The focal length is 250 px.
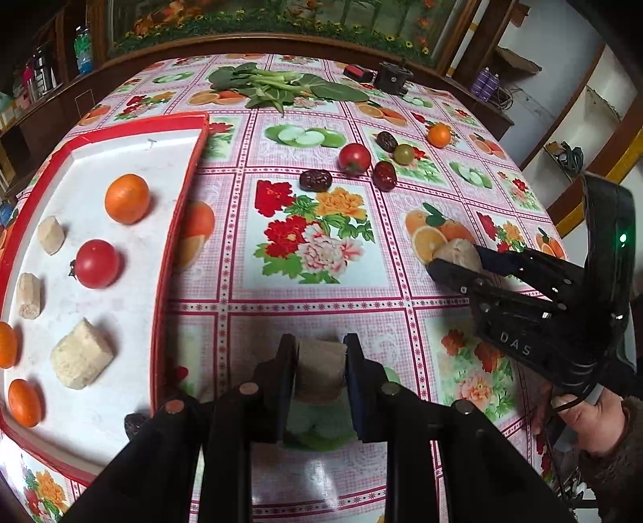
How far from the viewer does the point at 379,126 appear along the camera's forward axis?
0.281m

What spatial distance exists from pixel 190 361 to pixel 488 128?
1735mm

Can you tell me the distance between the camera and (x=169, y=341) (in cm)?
12.1

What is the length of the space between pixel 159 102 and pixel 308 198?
298 millimetres

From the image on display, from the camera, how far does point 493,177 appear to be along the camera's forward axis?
300mm

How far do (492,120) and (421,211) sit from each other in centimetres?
150.6

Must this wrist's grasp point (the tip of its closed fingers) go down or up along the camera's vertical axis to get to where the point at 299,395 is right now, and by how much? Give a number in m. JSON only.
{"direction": "down", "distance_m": 0.021}

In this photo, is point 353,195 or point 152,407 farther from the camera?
point 353,195

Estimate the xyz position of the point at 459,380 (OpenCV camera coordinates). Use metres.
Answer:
(0.102, 0.074, 0.145)

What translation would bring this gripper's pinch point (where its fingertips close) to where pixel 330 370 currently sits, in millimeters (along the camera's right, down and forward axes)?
(6, 6, -28)

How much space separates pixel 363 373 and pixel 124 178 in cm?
18.8

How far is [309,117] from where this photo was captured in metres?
0.254

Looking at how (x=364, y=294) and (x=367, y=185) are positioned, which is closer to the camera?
(x=364, y=294)

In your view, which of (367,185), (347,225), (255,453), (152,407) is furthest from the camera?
(367,185)

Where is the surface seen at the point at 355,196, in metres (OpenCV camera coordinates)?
(0.031, -0.069, 0.201)

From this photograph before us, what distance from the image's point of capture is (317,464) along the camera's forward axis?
107 mm

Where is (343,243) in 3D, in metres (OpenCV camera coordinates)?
(0.018, -0.024, 0.176)

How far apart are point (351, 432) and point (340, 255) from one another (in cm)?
11.5

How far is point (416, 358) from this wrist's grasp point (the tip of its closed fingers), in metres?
0.070

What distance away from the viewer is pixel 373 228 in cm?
19.0

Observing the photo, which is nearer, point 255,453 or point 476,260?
point 255,453

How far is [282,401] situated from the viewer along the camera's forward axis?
0.261ft

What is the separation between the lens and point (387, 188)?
0.207m

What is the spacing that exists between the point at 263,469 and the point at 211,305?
0.099 m

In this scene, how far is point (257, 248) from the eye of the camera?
0.160 m

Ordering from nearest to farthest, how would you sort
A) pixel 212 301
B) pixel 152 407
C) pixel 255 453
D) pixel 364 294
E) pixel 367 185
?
pixel 152 407 < pixel 255 453 < pixel 212 301 < pixel 364 294 < pixel 367 185

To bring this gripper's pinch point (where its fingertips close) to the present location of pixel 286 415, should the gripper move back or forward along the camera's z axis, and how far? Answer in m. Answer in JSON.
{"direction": "back", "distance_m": 0.050}
